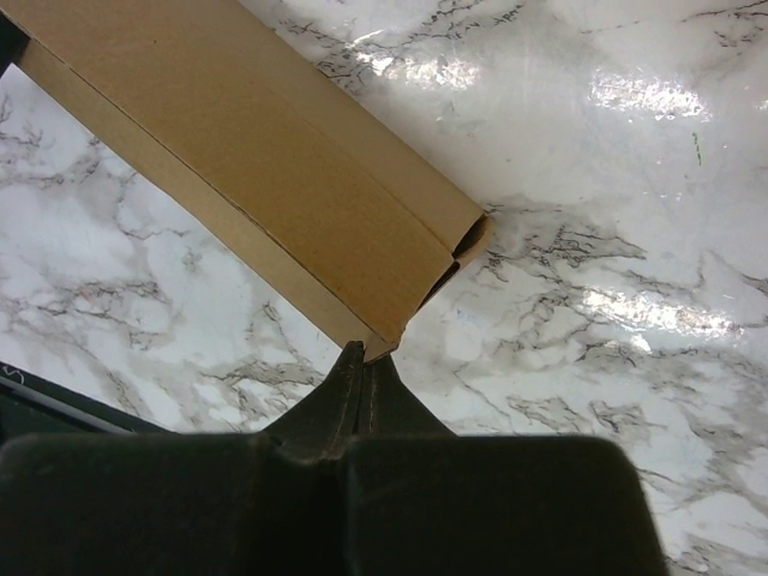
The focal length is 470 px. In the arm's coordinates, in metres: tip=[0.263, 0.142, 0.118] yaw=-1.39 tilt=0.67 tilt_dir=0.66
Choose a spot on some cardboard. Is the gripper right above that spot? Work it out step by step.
Cardboard: at (187, 87)
Where the gripper would land: (444, 273)
Error right in the image: about -0.066 m
Error up in the image: about 0.082 m
Image right, in the arm's axes = (cos(yaw), sin(yaw)) = (cos(-1.39), sin(-1.39)) = (0.180, -0.984)
Image up, in the arm's axes = (-sin(yaw), cos(yaw)) = (0.984, 0.180)
Move = error right * image right + error up * image up = -0.066 * (0.180, -0.984) + 0.082 * (0.984, 0.180) = (0.069, 0.080) m
Goal = tip + move = (0.263, 0.142) + (0.069, 0.080) = (0.332, 0.222) m
Distance to move = sqrt(0.069^2 + 0.080^2) = 0.106 m
Lined up (within 0.02 m)? 0.106 >= 0.02, so no
